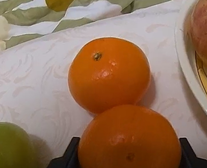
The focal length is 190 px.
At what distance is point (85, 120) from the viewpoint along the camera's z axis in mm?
147

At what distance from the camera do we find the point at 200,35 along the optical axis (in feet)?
0.350

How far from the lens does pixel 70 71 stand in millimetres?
130

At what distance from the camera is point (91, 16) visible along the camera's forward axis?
41.7 centimetres

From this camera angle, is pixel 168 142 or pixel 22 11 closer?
pixel 168 142

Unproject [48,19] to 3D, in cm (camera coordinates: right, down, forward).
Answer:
(-17.9, -20.2, 55.4)

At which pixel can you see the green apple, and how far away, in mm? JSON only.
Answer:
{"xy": [2, 153], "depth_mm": 100}

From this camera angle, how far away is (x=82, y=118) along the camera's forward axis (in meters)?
0.148

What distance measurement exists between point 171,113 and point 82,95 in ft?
0.218

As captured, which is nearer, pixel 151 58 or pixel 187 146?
pixel 187 146

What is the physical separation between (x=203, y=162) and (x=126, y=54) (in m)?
0.078

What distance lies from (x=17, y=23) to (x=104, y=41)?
558mm

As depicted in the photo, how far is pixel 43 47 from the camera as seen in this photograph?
8.05 inches

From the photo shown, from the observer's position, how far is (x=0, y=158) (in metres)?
0.098

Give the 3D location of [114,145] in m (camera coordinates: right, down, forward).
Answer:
(0.005, 0.029, 0.085)

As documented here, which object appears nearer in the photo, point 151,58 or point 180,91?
point 180,91

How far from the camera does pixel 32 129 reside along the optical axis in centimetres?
15.4
